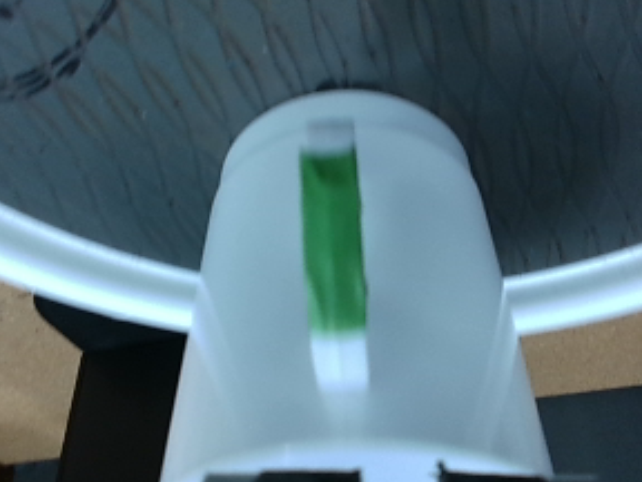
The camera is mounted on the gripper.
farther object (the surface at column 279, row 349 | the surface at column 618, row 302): surface at column 618, row 302
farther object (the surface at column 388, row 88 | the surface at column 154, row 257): surface at column 154, row 257
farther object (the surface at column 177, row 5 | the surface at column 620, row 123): surface at column 620, row 123
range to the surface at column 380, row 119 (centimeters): 15
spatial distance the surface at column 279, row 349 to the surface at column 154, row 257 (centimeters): 10
